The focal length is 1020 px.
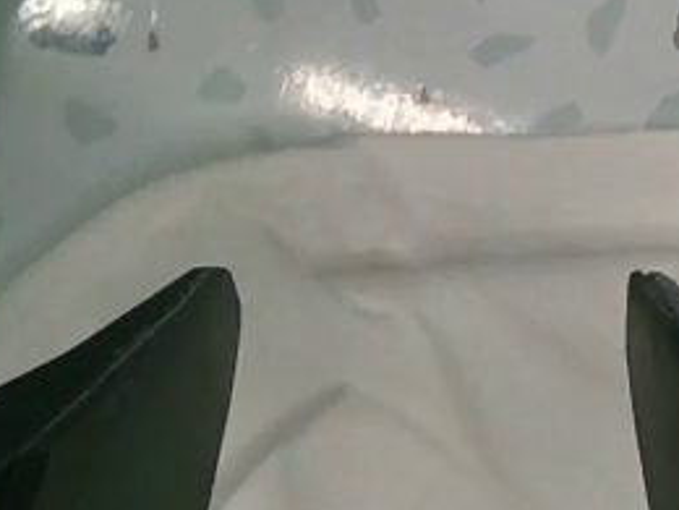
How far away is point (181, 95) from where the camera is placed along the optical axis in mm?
267

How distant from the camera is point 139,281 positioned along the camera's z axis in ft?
0.893

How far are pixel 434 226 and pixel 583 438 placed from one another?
7.7 cm

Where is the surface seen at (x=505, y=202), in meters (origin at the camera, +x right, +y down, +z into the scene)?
(0.046, -0.015, 0.282)

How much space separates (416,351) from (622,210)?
7.1cm

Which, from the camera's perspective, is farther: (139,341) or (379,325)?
(379,325)

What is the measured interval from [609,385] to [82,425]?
8.81 inches

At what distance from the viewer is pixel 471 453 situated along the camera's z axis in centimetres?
29.1

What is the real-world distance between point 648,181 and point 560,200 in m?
0.028

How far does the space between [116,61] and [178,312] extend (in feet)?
0.499

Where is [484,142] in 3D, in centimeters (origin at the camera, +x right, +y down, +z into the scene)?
(4.0, -3.1, 27.9)

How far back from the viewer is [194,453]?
0.132 m

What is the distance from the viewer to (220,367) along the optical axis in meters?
0.144

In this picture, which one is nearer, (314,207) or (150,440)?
(150,440)

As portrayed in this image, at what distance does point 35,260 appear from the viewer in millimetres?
269

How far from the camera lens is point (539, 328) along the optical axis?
0.288 meters

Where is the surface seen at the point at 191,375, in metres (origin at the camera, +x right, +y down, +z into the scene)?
(-0.017, 0.014, 0.129)

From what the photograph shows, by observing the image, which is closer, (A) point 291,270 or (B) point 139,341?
(B) point 139,341

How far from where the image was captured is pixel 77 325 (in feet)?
0.890

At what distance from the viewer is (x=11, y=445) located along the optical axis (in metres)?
0.091

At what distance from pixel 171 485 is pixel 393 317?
164 mm
